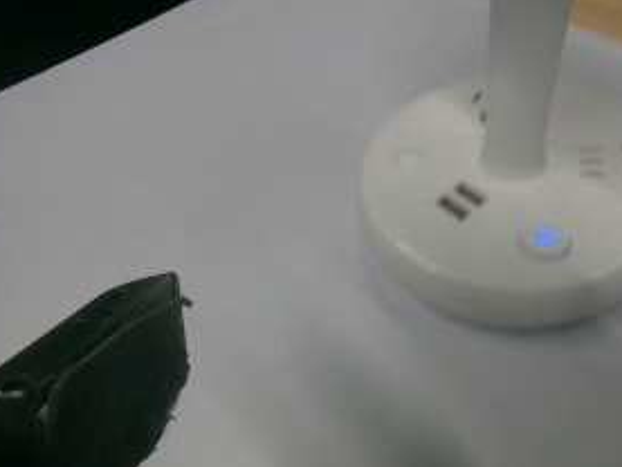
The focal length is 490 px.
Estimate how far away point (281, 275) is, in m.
0.202
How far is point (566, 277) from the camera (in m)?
0.149
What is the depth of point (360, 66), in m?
0.287
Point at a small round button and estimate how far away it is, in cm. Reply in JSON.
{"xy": [542, 236], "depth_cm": 15.8}
